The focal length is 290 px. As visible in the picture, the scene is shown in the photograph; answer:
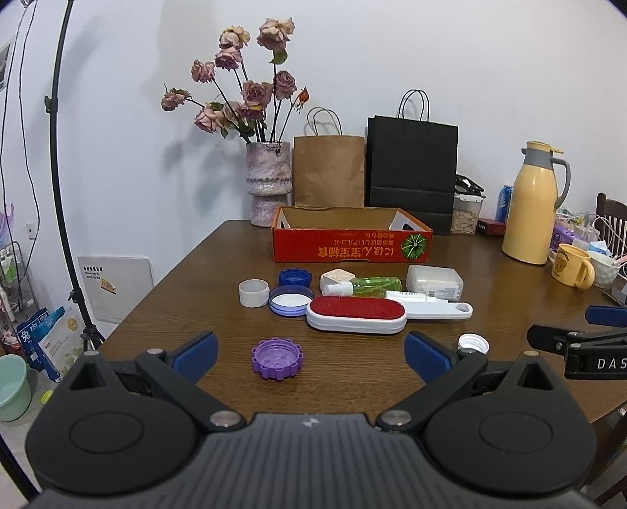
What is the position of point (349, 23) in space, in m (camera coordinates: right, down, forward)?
(0.117, -0.737, 0.677)

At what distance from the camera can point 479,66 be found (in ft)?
2.279

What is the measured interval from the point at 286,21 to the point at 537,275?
0.791 metres

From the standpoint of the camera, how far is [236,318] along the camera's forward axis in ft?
1.287

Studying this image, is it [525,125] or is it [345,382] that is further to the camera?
[525,125]

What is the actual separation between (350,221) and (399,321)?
470 millimetres

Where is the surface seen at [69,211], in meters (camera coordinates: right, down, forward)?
(-1.046, -0.215, 0.927)

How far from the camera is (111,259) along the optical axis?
99.3 centimetres

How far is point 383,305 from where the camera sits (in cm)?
37.3

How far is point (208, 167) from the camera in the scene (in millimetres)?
870

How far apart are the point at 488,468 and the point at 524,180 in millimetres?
772

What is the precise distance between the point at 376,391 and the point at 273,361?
10.9 centimetres

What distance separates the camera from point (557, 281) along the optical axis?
1.656ft

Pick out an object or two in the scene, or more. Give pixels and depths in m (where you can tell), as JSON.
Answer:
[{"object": "clear plastic case", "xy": [434, 281]}, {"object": "red-and-white lint brush", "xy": [356, 320], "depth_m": 0.350}, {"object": "purple lid", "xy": [277, 359], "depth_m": 0.291}, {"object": "red cardboard box", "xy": [352, 244], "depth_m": 0.569}, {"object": "white cup-shaped cap", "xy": [254, 291], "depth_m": 0.439}, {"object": "black bag", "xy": [411, 176], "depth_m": 0.754}]

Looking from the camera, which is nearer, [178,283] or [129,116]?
[178,283]

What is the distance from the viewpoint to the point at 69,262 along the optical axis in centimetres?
63.3

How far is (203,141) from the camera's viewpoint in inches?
33.02

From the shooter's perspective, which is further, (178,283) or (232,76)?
(232,76)
